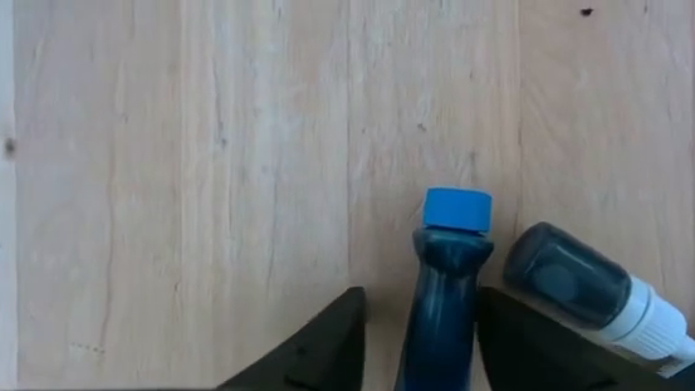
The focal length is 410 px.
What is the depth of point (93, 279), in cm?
10.6
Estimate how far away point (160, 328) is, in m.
0.106
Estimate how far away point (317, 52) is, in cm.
10.2
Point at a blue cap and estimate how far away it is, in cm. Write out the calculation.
Pixel: (458, 210)
Edges: (425, 204), (491, 213)
Size in pixels = √((491 - 425)² + (213 - 204)²) = 67 px
Real size ≈ 1.4 cm
Depth = focal length × real size / size in pixels = 410 × 1.4 / 67 = 8.6 cm
